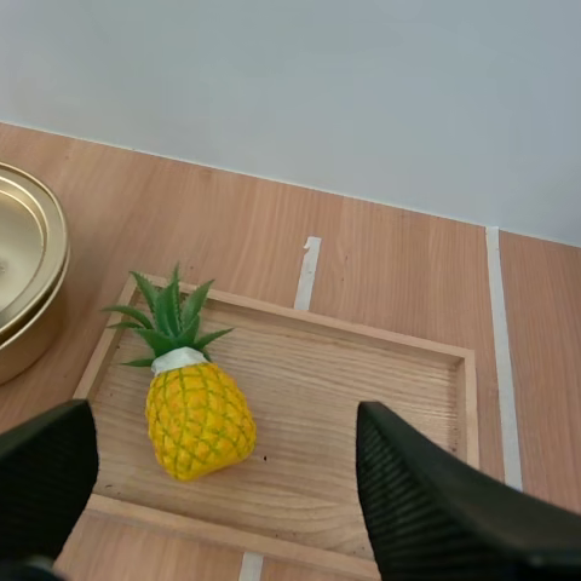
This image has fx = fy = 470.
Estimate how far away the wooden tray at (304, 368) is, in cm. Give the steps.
Physical span ≈ 15.8 cm
Opposite edges: (248, 550), (303, 313)
Span in pixels = √((303 − 248)² + (550 − 313)²) = 243 px
Depth = focal length × physical span / span in pixels = 470 × 15.8 / 243 = 30.6 cm
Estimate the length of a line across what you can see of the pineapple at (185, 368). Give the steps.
Physical span ≈ 11.1 cm
Opposite edges: (159, 289), (218, 468)
Span in pixels = √((218 − 159)² + (468 − 289)²) = 188 px
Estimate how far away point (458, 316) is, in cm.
38.7
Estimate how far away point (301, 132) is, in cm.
40.0
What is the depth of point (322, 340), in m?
0.352
